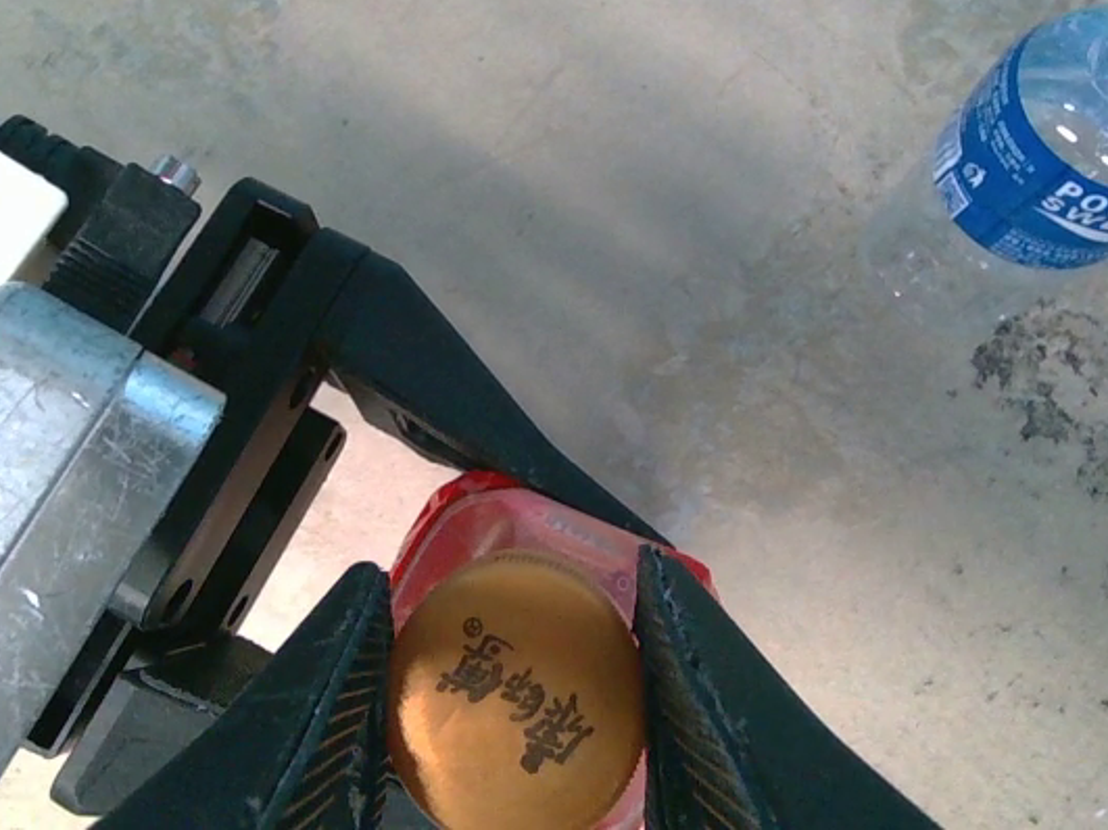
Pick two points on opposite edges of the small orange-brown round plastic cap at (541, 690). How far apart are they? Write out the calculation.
Physical span ≈ 2.7 cm
Edges: (391, 690), (641, 690)
Span in pixels = 641 - 391 = 250 px
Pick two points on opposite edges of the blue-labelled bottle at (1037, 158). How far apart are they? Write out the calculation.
Physical span ≈ 6.4 cm
Edges: (987, 74), (1099, 260)
Span in pixels = √((1099 - 987)² + (260 - 74)²) = 217 px
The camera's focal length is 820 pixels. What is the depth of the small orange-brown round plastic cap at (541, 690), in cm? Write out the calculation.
Distance from the camera = focal length · physical span / span in pixels = 820 · 2.7 / 250 = 8.9 cm
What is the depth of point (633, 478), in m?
0.312
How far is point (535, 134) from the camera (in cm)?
35.7
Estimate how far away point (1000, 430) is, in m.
0.306
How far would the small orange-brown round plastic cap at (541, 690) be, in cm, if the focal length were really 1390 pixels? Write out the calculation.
Distance from the camera = focal length · physical span / span in pixels = 1390 · 2.7 / 250 = 15.0 cm
